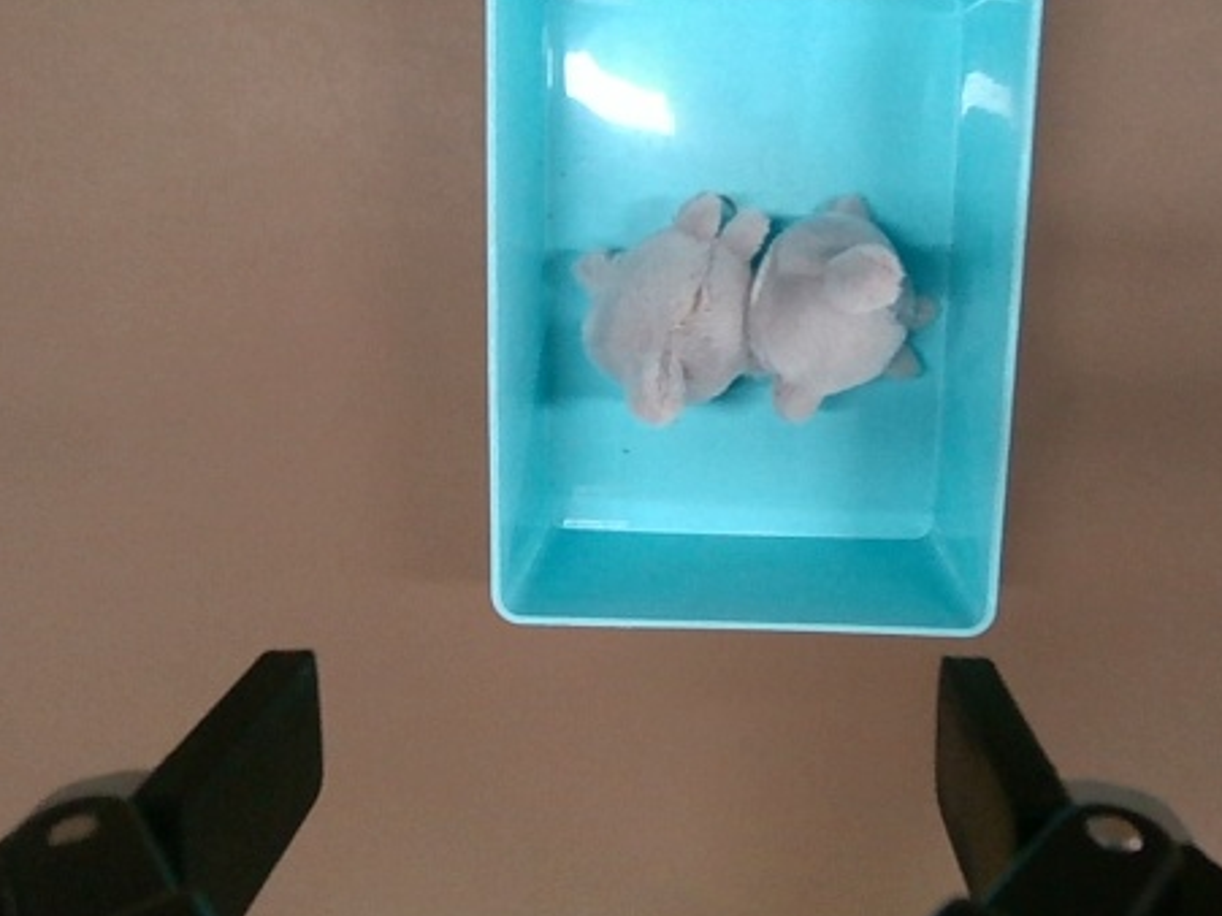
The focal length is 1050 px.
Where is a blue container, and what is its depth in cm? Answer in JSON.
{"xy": [768, 71], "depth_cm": 55.8}
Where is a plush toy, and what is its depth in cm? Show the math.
Pixel: (665, 329)
Opposite edges: (591, 358), (749, 273)
Apparent size = √((749 - 591)² + (358 - 273)²) = 179 px
True size ≈ 9.0 cm
Distance = focal length · true size / apparent size = 1050 · 9.0 / 179 = 52.8 cm
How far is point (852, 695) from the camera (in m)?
0.614
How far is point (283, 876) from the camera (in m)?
0.639
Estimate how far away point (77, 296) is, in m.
0.583
